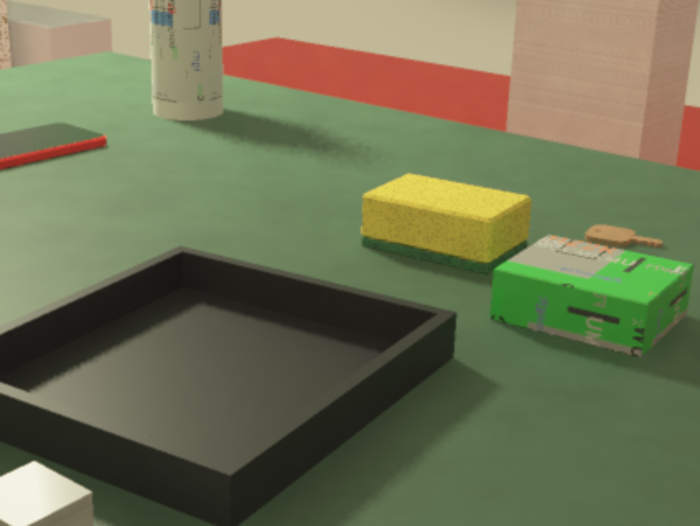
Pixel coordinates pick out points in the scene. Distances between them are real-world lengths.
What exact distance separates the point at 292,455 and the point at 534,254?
9.20 inches

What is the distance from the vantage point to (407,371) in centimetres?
55.3

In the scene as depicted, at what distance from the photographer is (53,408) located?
47.9 centimetres

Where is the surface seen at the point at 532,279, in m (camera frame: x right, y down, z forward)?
(0.093, 0.009, 0.624)

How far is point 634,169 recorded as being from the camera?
3.047ft

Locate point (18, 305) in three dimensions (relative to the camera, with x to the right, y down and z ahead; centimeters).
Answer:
(-18.1, 2.3, 64.2)

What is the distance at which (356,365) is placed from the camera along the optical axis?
0.58m

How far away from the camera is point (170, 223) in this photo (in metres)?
0.78

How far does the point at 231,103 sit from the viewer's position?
1.11 m

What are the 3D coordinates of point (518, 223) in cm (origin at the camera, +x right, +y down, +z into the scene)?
(10.0, -2.3, 72.8)

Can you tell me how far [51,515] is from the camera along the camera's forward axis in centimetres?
39.3

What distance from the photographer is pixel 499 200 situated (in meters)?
0.73

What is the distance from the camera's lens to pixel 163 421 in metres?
0.52

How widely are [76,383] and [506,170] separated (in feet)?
1.51
